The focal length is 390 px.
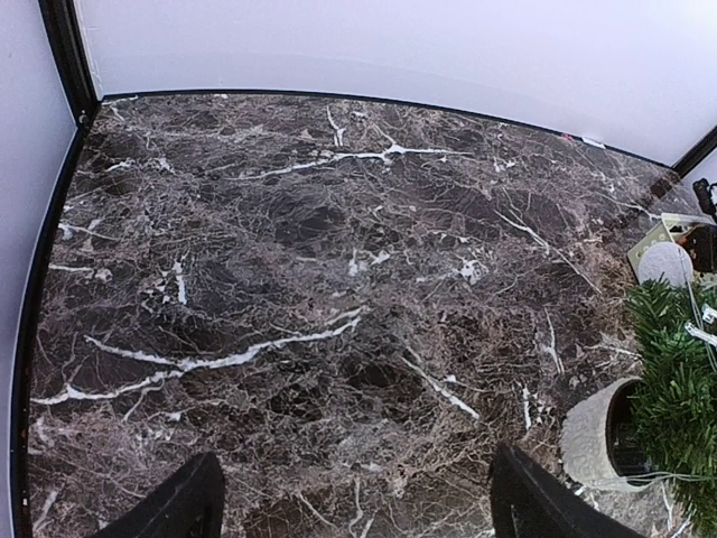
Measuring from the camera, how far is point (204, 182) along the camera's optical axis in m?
0.345

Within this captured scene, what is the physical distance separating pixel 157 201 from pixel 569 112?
2.037ft

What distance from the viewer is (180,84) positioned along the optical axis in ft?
1.373

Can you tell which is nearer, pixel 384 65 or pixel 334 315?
pixel 334 315

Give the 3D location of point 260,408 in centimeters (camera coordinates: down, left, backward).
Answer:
(10.1, 6.5, -26.5)

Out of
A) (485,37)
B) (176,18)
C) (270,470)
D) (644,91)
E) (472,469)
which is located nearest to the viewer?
(270,470)

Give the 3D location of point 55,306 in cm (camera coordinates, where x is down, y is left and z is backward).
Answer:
(3.0, 24.7, -25.7)

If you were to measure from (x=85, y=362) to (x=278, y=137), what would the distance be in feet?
0.951

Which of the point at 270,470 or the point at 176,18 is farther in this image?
the point at 176,18

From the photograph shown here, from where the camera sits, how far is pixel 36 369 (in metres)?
0.230

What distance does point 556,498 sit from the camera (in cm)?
6.1

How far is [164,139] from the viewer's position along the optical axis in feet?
1.181

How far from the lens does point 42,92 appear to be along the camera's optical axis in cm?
29.6

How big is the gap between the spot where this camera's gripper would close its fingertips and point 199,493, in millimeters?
41

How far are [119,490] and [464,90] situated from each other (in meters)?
0.597

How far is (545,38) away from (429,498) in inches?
21.77

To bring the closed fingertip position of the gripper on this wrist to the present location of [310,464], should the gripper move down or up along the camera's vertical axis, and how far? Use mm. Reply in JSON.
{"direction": "down", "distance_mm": 86}

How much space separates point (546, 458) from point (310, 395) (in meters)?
0.221

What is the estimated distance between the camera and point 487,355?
0.324m

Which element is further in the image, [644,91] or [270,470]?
[644,91]

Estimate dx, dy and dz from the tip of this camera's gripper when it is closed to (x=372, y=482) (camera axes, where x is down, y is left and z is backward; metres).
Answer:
(0.102, -0.015, -0.162)

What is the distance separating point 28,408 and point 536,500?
0.333 m

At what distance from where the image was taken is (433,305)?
0.337 metres

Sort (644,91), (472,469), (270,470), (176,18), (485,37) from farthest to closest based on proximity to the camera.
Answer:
1. (644,91)
2. (485,37)
3. (176,18)
4. (472,469)
5. (270,470)

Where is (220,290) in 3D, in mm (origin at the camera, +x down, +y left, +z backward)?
(16, 104, -300)

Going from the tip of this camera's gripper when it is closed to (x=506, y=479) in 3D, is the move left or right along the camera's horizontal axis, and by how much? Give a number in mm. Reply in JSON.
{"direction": "right", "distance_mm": 37}

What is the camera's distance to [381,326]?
0.316m
